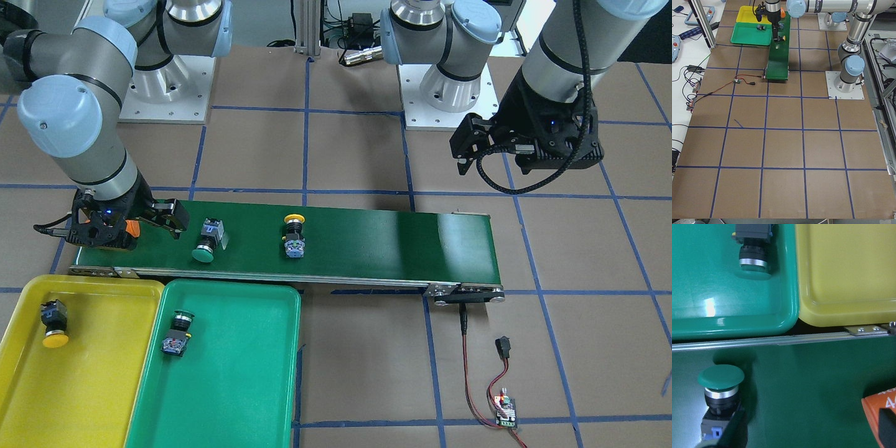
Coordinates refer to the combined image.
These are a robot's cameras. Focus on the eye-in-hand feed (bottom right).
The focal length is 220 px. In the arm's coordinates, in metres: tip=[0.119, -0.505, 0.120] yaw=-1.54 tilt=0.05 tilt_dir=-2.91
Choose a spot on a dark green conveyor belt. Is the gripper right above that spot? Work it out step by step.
Dark green conveyor belt: at (803, 378)
Spot straight below the gripper: (805, 375)
Gap right in the image ≈ -0.002 m
Gap up in the image ≈ -0.003 m
Image right, in the arm's axes = (cos(yaw), sin(yaw)) = (cos(-1.54), sin(-1.54)) = (0.031, -1.000)
Image up, in the arm's axes = (-sin(yaw), cos(yaw)) = (1.000, 0.031)
Move = gap right × image right + gap up × image up = -0.002 × (0.031, -1.000) + (-0.003) × (1.000, 0.031) = (-0.003, 0.002) m
New position = tip + move = (0.119, -0.505) + (-0.003, 0.002) = (0.116, -0.503) m
Distance to move = √((-0.003)² + 0.002²) = 0.004 m
Lined up (within 0.02 m)? 0.004 < 0.02, so yes
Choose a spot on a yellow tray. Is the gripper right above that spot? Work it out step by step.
Yellow tray: at (869, 308)
Spot straight below the gripper: (805, 375)
Gap right in the image ≈ 0.074 m
Gap up in the image ≈ 0.073 m
Image right, in the arm's axes = (cos(yaw), sin(yaw)) = (cos(-1.54), sin(-1.54)) = (0.031, -1.000)
Image up, in the arm's axes = (-sin(yaw), cos(yaw)) = (1.000, 0.031)
Move = gap right × image right + gap up × image up = 0.074 × (0.031, -1.000) + 0.073 × (1.000, 0.031) = (0.075, -0.072) m
New position = tip + move = (0.119, -0.505) + (0.075, -0.072) = (0.194, -0.577) m
Distance to move = √(0.075² + (-0.072)²) = 0.104 m
Lined up (within 0.02 m)? 0.104 ≥ 0.02, so no
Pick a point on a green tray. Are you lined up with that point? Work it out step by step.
Green tray: at (691, 324)
Spot straight below the gripper: (805, 375)
Gap right in the image ≈ -0.129 m
Gap up in the image ≈ 0.060 m
Image right, in the arm's axes = (cos(yaw), sin(yaw)) = (cos(-1.54), sin(-1.54)) = (0.031, -1.000)
Image up, in the arm's axes = (-sin(yaw), cos(yaw)) = (1.000, 0.031)
Move = gap right × image right + gap up × image up = -0.129 × (0.031, -1.000) + 0.060 × (1.000, 0.031) = (0.056, 0.131) m
New position = tip + move = (0.119, -0.505) + (0.056, 0.131) = (0.175, -0.374) m
Distance to move = √(0.056² + 0.131²) = 0.142 m
Lined up (within 0.02 m)? 0.142 ≥ 0.02, so no
